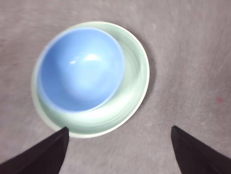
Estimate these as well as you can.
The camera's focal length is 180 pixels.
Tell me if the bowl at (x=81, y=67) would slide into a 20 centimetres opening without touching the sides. Yes
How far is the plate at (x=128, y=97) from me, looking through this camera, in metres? 0.30 metres
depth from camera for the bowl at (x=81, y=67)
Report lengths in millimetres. 334 millimetres
